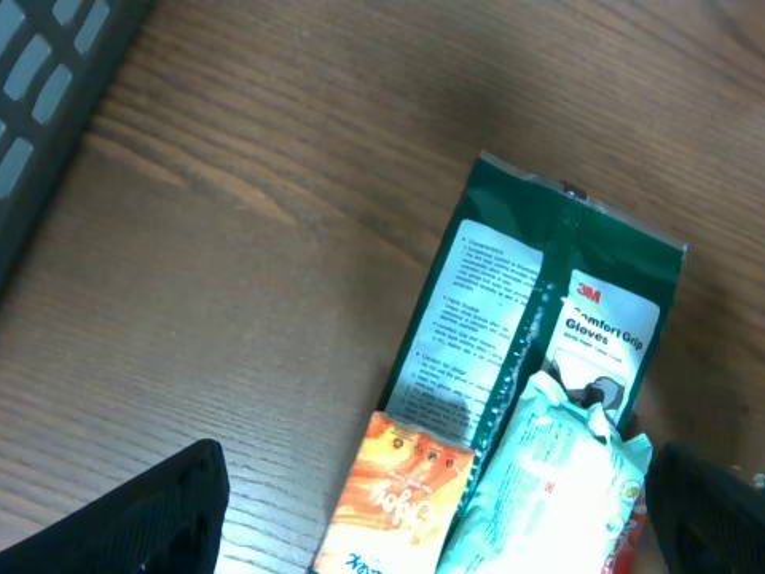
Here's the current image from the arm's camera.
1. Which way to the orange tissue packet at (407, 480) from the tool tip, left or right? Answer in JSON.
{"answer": "left"}
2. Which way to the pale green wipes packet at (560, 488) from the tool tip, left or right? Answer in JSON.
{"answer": "right"}
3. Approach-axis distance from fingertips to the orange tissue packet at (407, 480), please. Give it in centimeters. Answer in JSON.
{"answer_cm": 10.1}
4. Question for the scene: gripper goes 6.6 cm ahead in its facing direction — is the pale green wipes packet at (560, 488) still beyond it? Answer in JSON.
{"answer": true}
